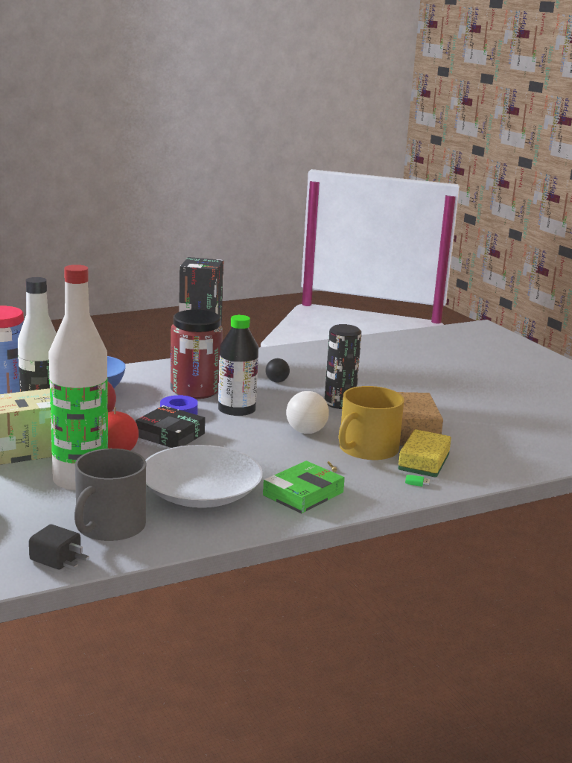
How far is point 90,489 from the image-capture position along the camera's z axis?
1237mm

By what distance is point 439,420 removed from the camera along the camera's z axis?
5.154ft

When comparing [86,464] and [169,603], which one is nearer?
[86,464]

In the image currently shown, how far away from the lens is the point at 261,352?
194.4cm

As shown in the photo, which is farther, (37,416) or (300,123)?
(300,123)

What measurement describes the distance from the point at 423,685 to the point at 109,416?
1016 mm

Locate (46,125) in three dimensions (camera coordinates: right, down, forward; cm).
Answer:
(-90.9, -97.2, 388.6)

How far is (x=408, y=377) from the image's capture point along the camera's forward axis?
1861 millimetres

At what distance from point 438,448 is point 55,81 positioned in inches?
112.42

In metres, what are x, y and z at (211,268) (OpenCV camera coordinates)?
(-0.128, -0.193, 1.746)

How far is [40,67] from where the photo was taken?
380.1 centimetres

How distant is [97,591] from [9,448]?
33.9cm

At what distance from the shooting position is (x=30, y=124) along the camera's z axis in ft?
12.652

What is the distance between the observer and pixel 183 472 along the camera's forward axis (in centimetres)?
144.2

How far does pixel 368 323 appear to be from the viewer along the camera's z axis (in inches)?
112.39

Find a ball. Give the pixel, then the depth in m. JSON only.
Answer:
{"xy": [307, 412], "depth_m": 1.566}

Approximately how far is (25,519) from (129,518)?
0.471ft

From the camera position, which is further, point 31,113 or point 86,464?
point 31,113
